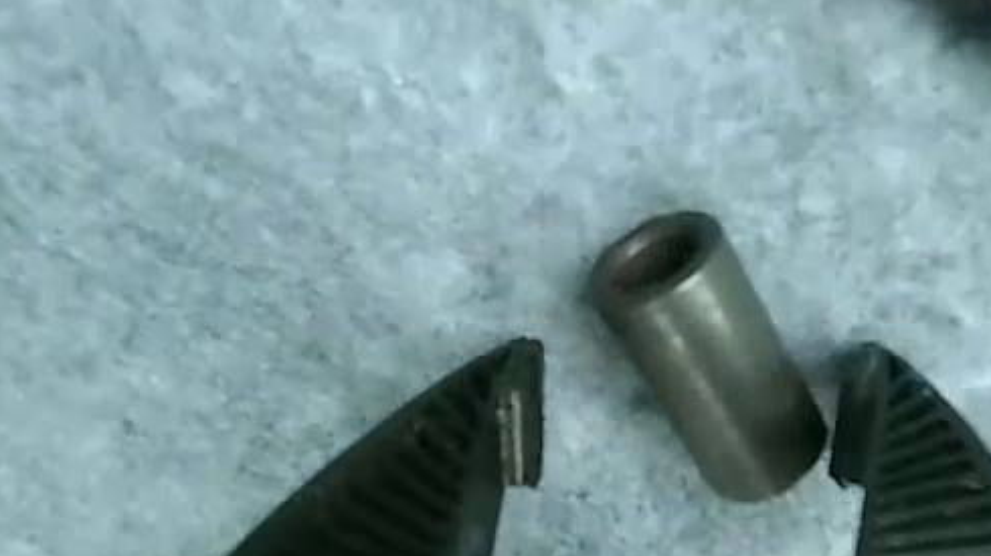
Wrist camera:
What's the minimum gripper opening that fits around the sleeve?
0.7 inches.

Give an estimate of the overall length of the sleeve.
1.5 inches.

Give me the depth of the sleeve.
4.2 inches.

